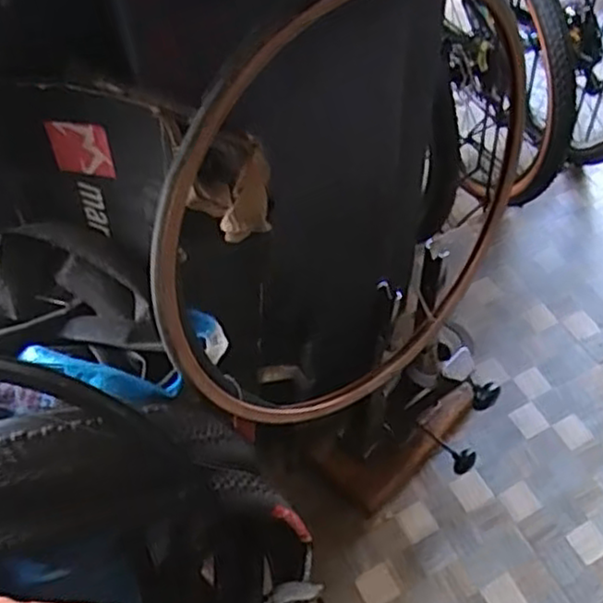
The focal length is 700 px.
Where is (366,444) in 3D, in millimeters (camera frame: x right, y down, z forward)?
(126, 276, 1368)

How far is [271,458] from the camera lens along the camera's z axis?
1.431m

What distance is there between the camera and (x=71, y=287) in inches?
35.62

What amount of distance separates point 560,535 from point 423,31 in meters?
0.968

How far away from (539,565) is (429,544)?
20.7 centimetres

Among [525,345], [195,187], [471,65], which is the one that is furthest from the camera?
[471,65]

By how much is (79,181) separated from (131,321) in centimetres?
18.2

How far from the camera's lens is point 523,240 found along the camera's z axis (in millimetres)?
1767

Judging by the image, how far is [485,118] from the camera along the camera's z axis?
178.4cm

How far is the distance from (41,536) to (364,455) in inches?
27.93

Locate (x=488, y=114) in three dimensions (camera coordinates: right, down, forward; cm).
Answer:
(47.7, -47.8, 176.1)

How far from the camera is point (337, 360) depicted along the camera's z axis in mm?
1180

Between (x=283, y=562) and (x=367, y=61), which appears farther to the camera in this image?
(x=283, y=562)

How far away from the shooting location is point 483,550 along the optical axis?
1335 mm

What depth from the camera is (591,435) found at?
1.463m

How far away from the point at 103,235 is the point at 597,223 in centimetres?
137.8

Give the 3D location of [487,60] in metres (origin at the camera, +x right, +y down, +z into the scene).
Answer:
(0.435, -0.566, 1.609)

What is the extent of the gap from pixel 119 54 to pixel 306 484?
2.845 ft

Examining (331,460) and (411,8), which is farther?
(331,460)

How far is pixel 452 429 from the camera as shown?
4.741 ft

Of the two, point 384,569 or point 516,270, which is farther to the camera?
point 516,270

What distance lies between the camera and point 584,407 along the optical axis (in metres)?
1.498

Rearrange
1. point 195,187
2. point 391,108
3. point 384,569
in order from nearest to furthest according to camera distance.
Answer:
point 195,187, point 391,108, point 384,569
